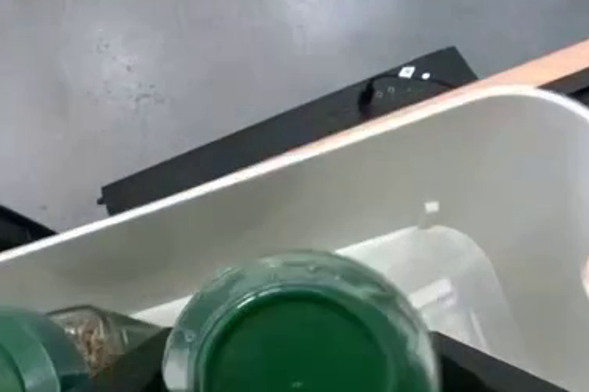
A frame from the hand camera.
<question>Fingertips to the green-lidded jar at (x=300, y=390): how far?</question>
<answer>0.032 meters</answer>
